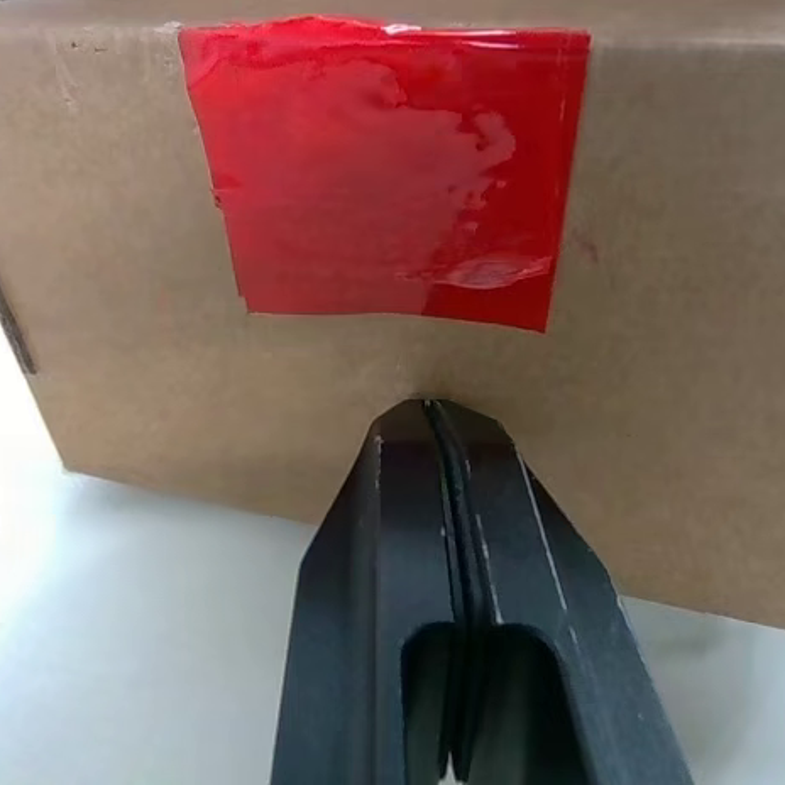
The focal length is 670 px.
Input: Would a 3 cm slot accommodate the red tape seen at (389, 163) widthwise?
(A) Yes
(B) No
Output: B
